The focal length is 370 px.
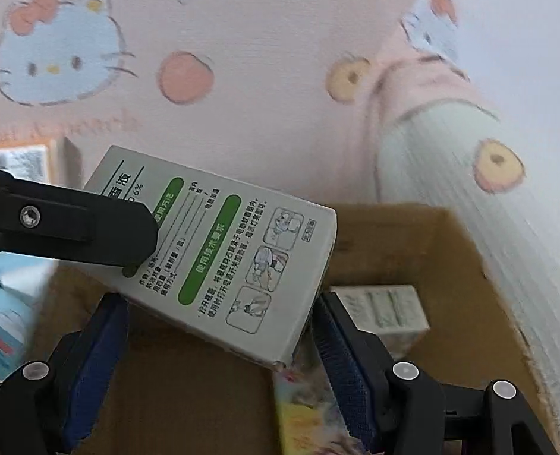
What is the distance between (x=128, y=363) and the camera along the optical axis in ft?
1.129

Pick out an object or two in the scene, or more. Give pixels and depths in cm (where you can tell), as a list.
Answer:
- colourful flat pack [321, 441]: 28.7 cm
- orange box [18, 157]

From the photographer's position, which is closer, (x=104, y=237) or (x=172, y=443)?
(x=104, y=237)

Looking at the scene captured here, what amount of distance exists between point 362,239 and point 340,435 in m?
0.179

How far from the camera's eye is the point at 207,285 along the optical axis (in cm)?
11.1

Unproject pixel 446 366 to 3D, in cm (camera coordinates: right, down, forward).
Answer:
(14.5, 11.8, 27.3)

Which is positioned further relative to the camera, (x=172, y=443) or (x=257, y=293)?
(x=172, y=443)

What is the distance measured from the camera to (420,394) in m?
0.075

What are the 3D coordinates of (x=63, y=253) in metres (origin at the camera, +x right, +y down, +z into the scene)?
(-0.059, 0.008, 0.088)

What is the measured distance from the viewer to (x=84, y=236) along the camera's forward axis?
9.0 centimetres

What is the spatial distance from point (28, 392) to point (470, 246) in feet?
0.968

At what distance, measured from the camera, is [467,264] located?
0.884ft

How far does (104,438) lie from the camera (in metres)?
0.268

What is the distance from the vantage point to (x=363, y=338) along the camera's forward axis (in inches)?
3.86

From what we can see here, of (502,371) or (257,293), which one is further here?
(502,371)

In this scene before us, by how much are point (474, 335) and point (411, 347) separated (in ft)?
0.240

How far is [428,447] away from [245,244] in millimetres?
81

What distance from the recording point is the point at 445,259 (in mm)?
292
